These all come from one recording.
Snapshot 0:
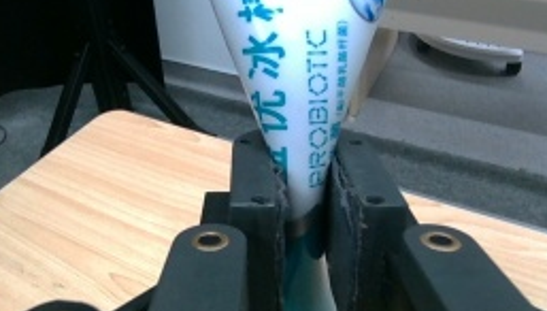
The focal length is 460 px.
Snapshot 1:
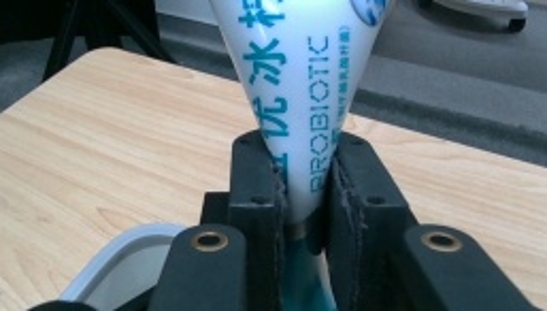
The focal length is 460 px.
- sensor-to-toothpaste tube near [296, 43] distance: 8 centimetres
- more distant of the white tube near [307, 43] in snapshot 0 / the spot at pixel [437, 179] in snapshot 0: the spot at pixel [437, 179] in snapshot 0
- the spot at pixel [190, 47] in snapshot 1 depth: 162 centimetres
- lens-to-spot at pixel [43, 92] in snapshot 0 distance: 170 centimetres
